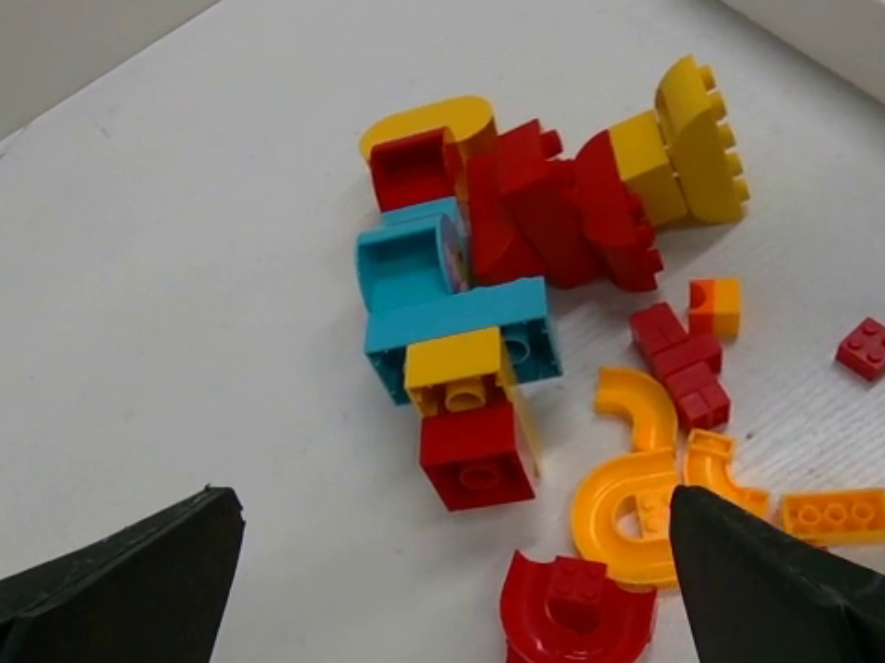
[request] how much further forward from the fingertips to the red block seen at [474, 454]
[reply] 5.4 cm
